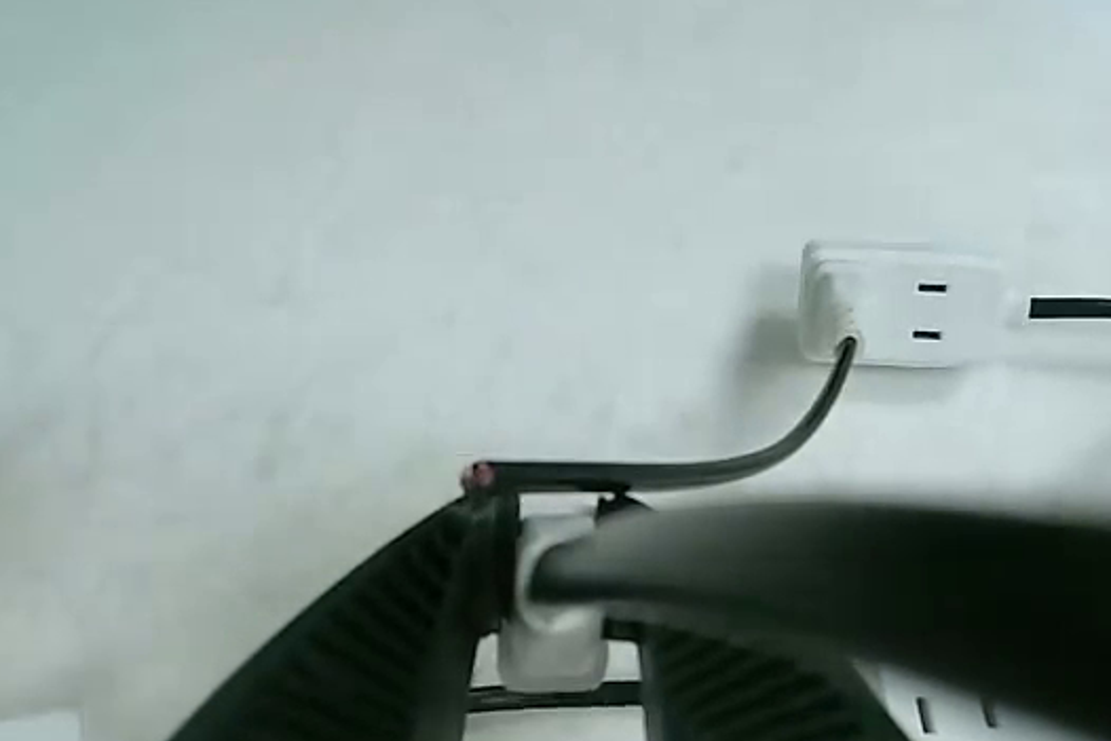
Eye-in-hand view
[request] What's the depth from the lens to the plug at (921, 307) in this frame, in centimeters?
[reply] Around 25.1 cm.
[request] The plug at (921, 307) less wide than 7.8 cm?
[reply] Yes
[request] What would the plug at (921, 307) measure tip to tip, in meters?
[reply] Approximately 0.053 m.
